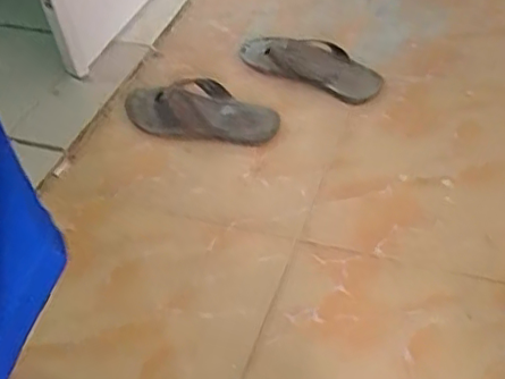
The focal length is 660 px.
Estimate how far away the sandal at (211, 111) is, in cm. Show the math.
Edge pixels: (124, 102), (280, 118)
Real span ≈ 25.9 cm
Span in pixels = √((280 − 124)² + (118 − 102)²) = 157 px
Depth = focal length × real span / span in pixels = 660 × 25.9 / 157 = 108.9 cm
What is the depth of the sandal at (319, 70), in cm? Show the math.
Edge pixels: (242, 44), (379, 91)
Real span ≈ 25.6 cm
Span in pixels = √((379 − 242)² + (91 − 44)²) = 145 px
Depth = focal length × real span / span in pixels = 660 × 25.6 / 145 = 116.5 cm
